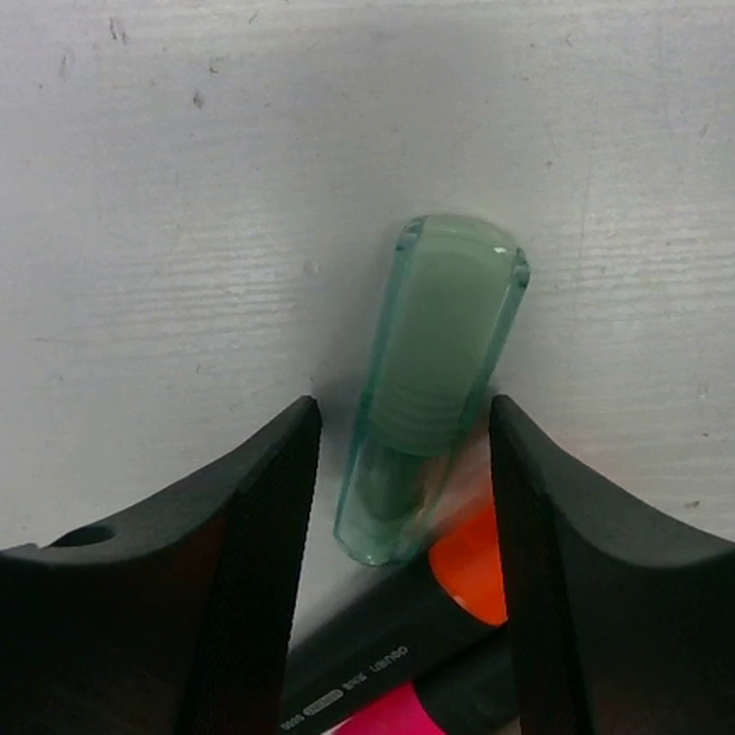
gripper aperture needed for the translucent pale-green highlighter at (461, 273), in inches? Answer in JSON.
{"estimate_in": 1.0}
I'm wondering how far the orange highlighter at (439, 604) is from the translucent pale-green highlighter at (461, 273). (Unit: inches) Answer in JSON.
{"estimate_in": 3.1}
